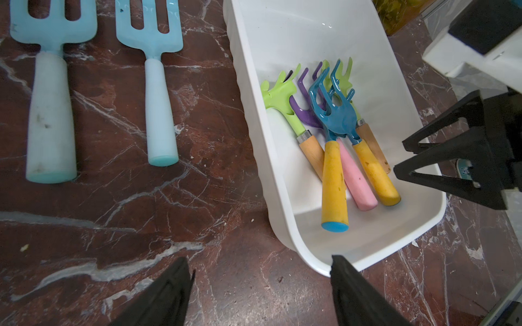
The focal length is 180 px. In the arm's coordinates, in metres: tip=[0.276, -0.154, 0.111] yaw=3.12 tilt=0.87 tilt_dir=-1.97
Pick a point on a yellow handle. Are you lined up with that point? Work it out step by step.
Yellow handle: pixel (388, 195)
Where the gripper would land if it went straight down: (220, 247)
Error right in the image ~ 0.233 m
Error up in the image ~ 0.057 m
Image right, in the arm's axes = (cos(yaw), sin(yaw)) = (cos(3.12), sin(3.12)) = (-1.000, 0.022)
Image up, in the arm's axes = (-sin(yaw), cos(yaw)) = (-0.022, -1.000)
Move = error right * image right + error up * image up = 0.233 * (-1.000, 0.022) + 0.057 * (-0.022, -1.000) = (-0.234, -0.052) m
Goal = tip + move = (0.276, -0.154) + (-0.234, -0.052) = (0.042, -0.206) m
Distance to move = sqrt((-0.234)**2 + (-0.052)**2) = 0.240 m
Lined up (within 0.02 m)? 0.240 >= 0.02, so no
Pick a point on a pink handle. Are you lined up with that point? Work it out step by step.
Pink handle: pixel (357, 186)
Where the gripper would land if it went straight down: (220, 247)
Error right in the image ~ 0.174 m
Error up in the image ~ 0.065 m
Image right, in the arm's axes = (cos(yaw), sin(yaw)) = (cos(3.12), sin(3.12)) = (-1.000, 0.022)
Image up, in the arm's axes = (-sin(yaw), cos(yaw)) = (-0.022, -1.000)
Move = error right * image right + error up * image up = 0.174 * (-1.000, 0.022) + 0.065 * (-0.022, -1.000) = (-0.175, -0.061) m
Goal = tip + move = (0.276, -0.154) + (-0.175, -0.061) = (0.101, -0.215) m
Distance to move = sqrt((-0.175)**2 + (-0.061)**2) = 0.185 m
Lined up (within 0.02 m)? 0.185 >= 0.02, so no
